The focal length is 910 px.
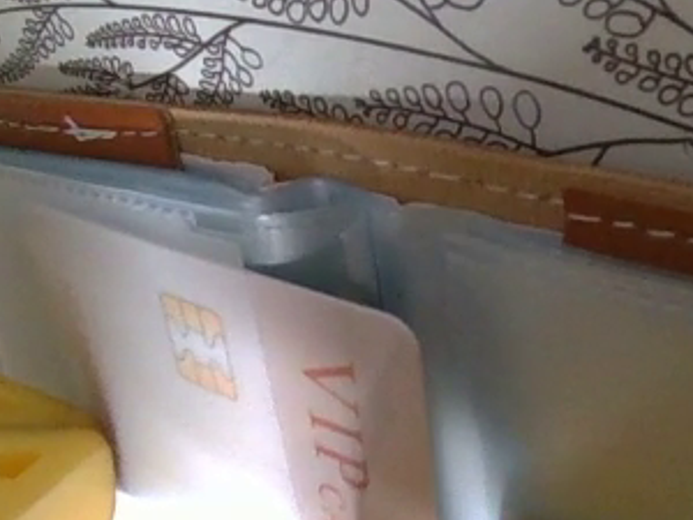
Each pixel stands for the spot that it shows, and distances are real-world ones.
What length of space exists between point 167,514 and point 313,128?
0.058 meters

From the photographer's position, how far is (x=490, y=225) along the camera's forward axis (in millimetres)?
76

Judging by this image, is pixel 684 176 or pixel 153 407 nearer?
pixel 684 176

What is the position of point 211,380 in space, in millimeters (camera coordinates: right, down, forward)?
(-14, 13, 98)

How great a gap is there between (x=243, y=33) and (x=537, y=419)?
4.5 cm

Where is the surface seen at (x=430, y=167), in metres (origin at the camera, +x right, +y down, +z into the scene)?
(0.007, -0.008, 0.078)

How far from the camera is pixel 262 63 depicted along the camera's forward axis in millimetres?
87

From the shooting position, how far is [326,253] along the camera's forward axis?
0.084 meters

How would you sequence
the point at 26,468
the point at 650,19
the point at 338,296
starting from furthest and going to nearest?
the point at 26,468
the point at 338,296
the point at 650,19

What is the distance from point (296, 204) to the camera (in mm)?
84

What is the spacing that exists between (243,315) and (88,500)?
3.9 centimetres

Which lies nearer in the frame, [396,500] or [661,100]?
[661,100]

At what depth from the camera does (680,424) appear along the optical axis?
7.2 centimetres

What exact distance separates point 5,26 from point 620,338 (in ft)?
0.249

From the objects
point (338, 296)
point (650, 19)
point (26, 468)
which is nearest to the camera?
point (650, 19)

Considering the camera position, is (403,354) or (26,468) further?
(26,468)

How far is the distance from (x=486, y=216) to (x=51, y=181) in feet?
0.168

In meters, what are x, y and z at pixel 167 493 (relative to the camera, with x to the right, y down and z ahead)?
(-0.022, 0.029, 0.114)

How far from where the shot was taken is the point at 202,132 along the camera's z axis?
9.2 centimetres

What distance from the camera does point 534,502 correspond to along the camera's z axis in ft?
0.279

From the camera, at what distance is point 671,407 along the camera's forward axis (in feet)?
0.236

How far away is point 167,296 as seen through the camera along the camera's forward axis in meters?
0.096
